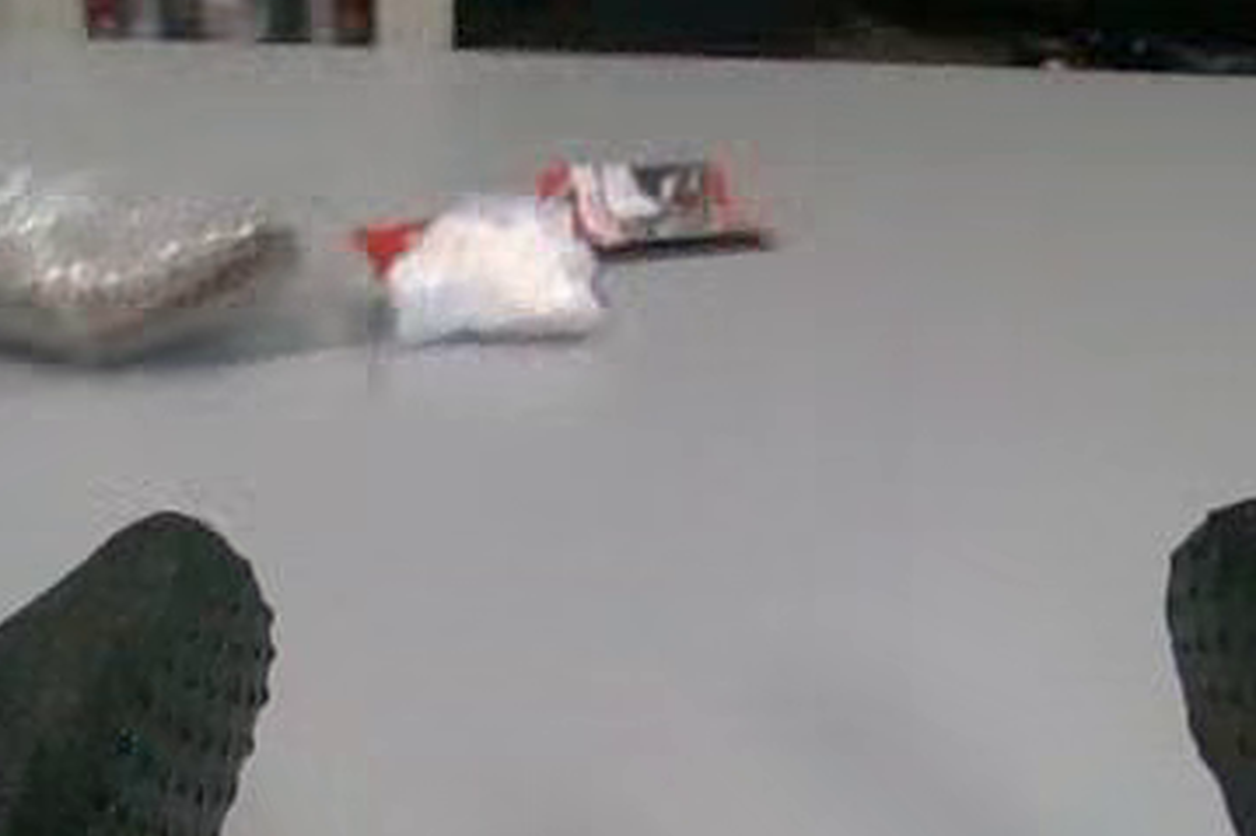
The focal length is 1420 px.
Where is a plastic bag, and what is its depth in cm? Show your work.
Position in the image: (36, 264)
Opposite edges: (73, 362), (103, 190)
Size in the image = sqrt((103 - 73)**2 + (362 - 190)**2) = 175 px
Actual size ~ 5.1 cm
Depth = focal length * actual size / size in the image = 1420 * 5.1 / 175 = 41.4 cm
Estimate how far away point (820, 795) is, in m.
0.265
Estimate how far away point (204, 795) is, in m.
0.089
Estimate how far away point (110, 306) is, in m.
0.388
